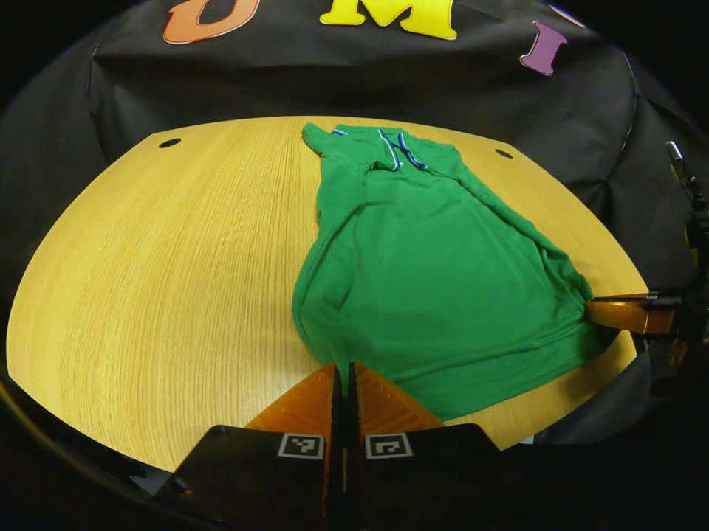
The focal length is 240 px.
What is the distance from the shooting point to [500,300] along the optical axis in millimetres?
192

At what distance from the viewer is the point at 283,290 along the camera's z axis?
0.597 ft

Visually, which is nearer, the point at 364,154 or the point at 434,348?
the point at 434,348

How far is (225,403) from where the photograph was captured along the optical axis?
4.54 inches

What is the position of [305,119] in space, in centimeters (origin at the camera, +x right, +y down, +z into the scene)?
(-10.5, -38.4, 43.8)

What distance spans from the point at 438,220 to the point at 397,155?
17.0 cm

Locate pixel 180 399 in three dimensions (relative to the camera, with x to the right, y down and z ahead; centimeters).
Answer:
(-12.5, 11.3, 11.1)

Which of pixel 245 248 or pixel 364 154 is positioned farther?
pixel 364 154

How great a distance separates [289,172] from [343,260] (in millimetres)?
180

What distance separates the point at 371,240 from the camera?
221mm

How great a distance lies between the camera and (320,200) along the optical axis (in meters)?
0.246

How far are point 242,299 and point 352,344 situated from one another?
0.095 meters

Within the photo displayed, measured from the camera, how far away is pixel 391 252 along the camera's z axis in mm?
213

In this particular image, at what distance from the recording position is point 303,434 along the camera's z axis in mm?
64

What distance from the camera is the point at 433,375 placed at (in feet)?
0.486

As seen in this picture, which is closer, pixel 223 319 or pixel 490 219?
pixel 223 319

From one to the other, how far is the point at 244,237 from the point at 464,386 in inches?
9.78

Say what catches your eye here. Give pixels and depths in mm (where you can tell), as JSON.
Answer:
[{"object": "green shirt", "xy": [425, 273], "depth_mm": 200}, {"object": "stand", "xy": [695, 214]}, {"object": "wooden table", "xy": [159, 280], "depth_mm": 165}]
